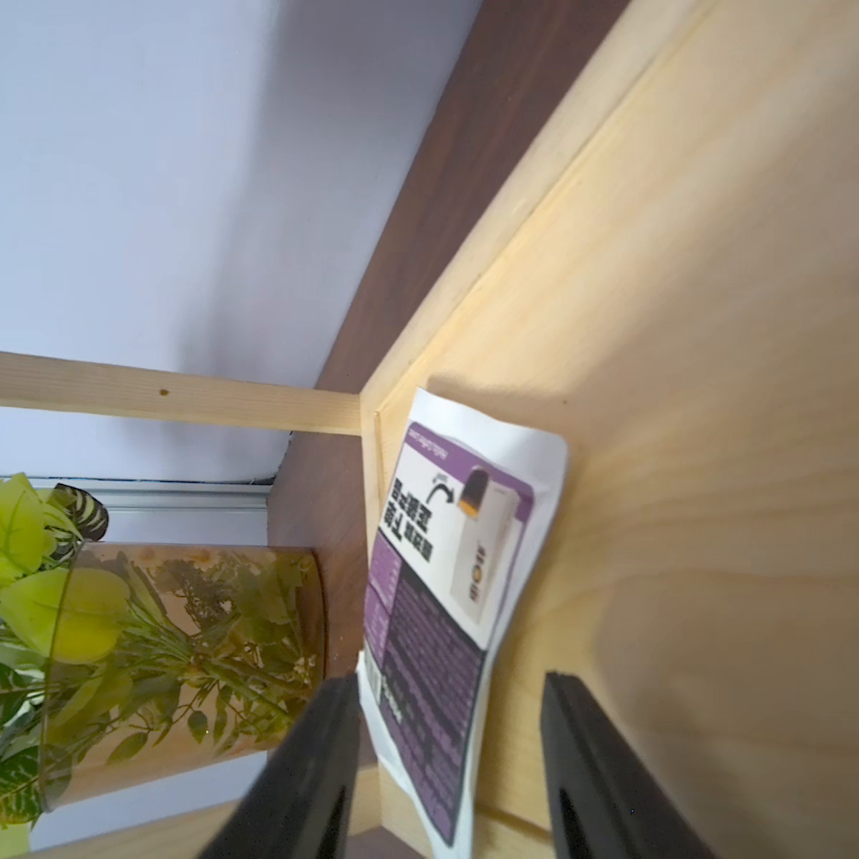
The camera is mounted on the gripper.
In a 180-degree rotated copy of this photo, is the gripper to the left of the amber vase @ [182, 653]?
Yes.
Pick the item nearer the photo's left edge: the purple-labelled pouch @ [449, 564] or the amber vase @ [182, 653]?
The amber vase.
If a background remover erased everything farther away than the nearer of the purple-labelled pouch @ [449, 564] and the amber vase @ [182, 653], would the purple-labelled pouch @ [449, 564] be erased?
No.
